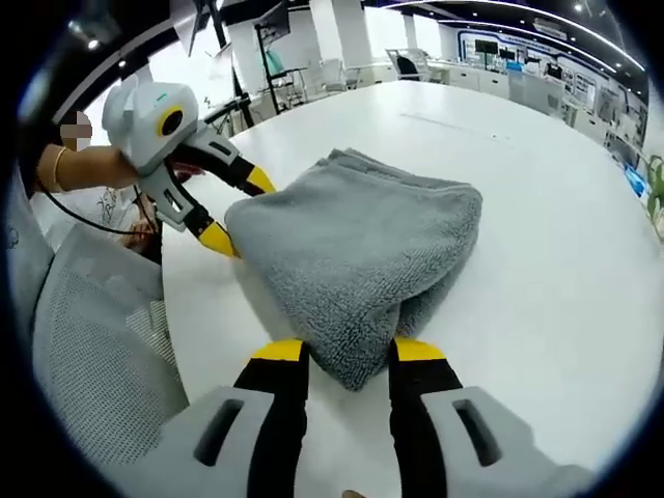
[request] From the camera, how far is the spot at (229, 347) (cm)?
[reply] 15.4
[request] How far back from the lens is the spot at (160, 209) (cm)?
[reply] 14.3
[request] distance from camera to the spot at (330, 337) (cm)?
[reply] 10.0
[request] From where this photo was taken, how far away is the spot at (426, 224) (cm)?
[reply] 14.7
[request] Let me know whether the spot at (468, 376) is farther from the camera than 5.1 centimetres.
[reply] Yep
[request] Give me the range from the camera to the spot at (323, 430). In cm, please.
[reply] 10.4
